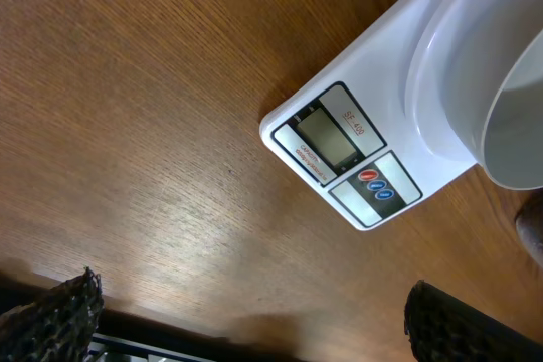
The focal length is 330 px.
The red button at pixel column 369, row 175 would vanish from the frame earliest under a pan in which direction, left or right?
left
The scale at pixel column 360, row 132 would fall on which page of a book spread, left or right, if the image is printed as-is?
right
